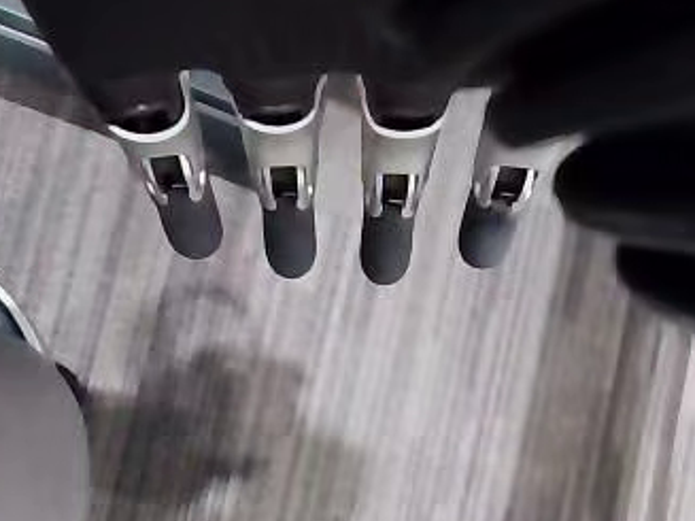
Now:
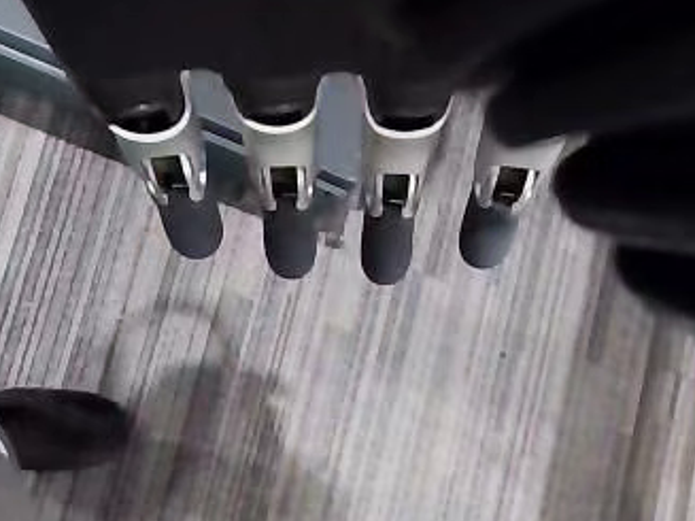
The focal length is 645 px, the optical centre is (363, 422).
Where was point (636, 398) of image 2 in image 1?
[614, 350]
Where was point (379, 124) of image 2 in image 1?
on the gripper
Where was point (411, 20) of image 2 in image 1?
on the gripper
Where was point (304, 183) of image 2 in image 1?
on the gripper
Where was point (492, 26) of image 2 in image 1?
on the gripper
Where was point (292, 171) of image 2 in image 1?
on the gripper
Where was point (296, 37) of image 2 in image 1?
on the gripper
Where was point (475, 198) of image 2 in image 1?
on the gripper
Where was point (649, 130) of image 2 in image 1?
on the gripper
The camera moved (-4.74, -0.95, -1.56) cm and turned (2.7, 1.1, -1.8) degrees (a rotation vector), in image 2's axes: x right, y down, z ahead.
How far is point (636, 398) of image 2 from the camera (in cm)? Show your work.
In image 1: (614, 350)
Lens distortion: small
Without the rotation = (614, 350) rotated by (-2.7, -1.1, 1.8) degrees = (601, 389)
Disparity in x = 601 - 636 = -35 px
Pixels from centre = 601 - 363 = 238 px
Depth = (focal length × move right - pixels from centre × move ahead) / disparity = (645 × (-4.74) - 238 × (-1.56)) / (-35) = (-3057.3 - (-371.28)) / (-35) = -2686.02 / (-35) = 76.7 cm
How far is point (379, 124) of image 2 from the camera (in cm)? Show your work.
In image 1: it moves with the camera, so can't triangulate
Estimated depth ≈ 13.0 cm
